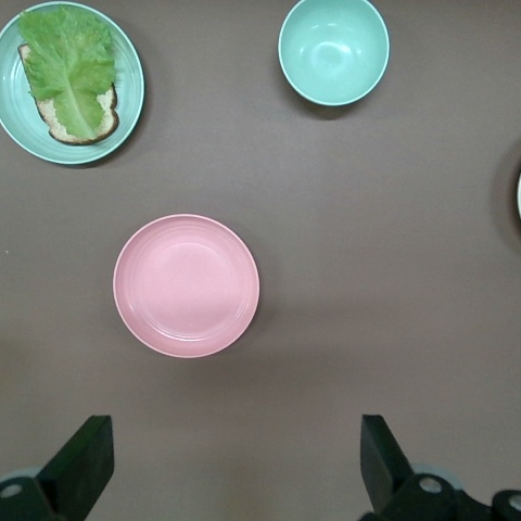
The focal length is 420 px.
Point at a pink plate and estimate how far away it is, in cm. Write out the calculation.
Position in the image: (186, 271)
Endpoints: (113, 286), (258, 286)
Size in pixels = 258 - 113 = 145 px
Real size ~ 19.7 cm
Distance from the camera = focal length * real size / size in pixels = 420 * 19.7 / 145 = 57.1 cm
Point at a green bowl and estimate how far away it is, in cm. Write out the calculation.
Position in the image: (332, 40)
Endpoints: (279, 52), (389, 52)
Size in pixels = 389 - 279 = 110 px
Real size ~ 13.5 cm
Distance from the camera = focal length * real size / size in pixels = 420 * 13.5 / 110 = 51.5 cm
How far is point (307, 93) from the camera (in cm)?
53.4
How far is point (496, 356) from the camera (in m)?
0.610
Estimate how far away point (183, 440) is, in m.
0.623
